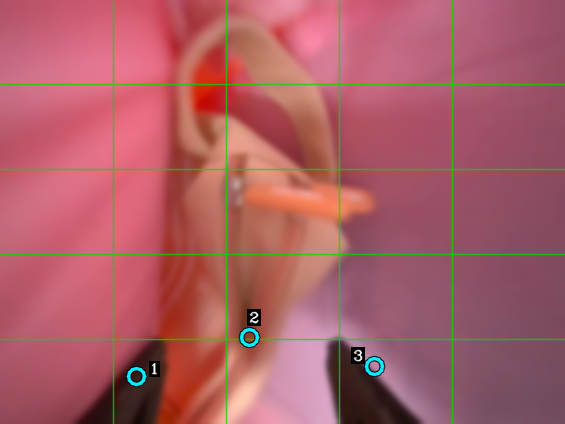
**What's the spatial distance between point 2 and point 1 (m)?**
Approx. 0.052 m.

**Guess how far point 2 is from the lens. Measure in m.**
Approx. 0.109 m.

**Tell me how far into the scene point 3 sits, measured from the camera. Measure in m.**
Approx. 0.079 m.

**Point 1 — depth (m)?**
Approx. 0.066 m.

